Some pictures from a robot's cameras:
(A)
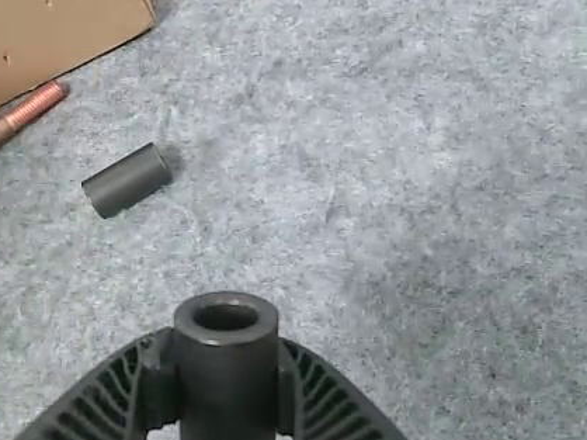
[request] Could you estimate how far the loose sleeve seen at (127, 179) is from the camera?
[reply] ~26 cm
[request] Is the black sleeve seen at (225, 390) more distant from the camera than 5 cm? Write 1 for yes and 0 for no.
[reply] 1
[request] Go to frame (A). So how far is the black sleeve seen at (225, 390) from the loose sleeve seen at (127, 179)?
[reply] ~16 cm
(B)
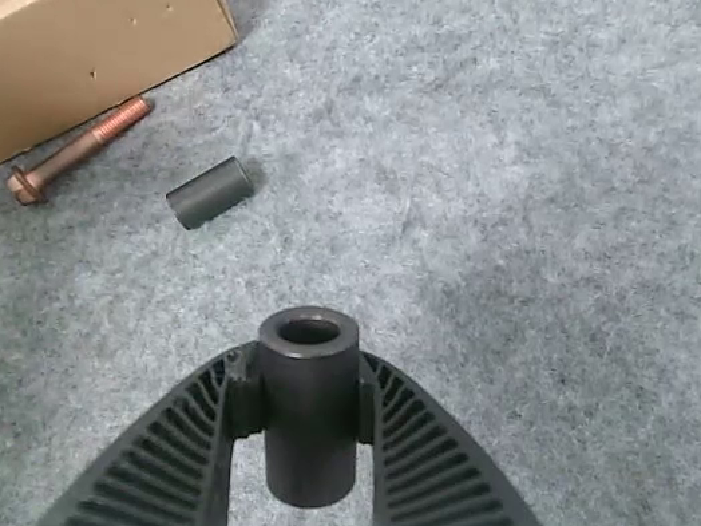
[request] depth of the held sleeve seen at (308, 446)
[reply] ~12 cm
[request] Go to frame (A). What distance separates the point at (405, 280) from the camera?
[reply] ~23 cm
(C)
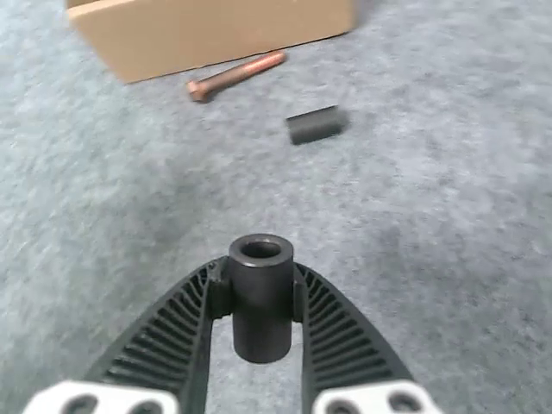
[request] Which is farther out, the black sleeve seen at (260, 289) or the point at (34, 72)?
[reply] the point at (34, 72)
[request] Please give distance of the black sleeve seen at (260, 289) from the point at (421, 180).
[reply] ~15 cm
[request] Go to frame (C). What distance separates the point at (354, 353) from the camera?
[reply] ~9 cm
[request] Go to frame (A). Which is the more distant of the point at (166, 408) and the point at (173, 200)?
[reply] the point at (173, 200)
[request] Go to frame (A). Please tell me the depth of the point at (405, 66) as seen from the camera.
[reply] ~27 cm
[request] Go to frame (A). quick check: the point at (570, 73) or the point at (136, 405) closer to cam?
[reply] the point at (136, 405)
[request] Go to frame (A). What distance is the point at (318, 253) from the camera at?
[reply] ~24 cm
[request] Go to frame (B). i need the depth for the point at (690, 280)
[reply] ~22 cm
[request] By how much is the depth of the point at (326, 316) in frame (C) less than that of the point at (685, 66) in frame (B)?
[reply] 15 cm
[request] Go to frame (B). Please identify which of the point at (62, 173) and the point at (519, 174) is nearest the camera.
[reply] the point at (519, 174)
